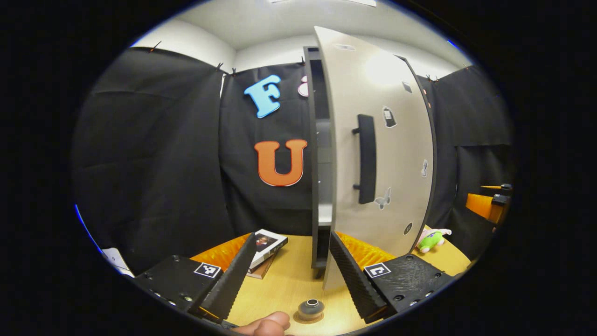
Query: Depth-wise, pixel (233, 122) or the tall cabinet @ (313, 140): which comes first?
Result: tall cabinet @ (313, 140)
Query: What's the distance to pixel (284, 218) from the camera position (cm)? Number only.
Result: 83.6
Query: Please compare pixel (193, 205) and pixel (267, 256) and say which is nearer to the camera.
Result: pixel (267, 256)
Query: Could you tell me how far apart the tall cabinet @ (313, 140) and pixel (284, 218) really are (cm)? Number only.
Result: 64.8
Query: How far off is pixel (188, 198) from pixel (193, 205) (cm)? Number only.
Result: 5.8
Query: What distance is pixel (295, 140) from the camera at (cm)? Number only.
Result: 81.8
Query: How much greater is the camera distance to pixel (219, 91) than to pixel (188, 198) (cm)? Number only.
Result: 14.8
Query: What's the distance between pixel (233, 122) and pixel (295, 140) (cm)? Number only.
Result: 43.4
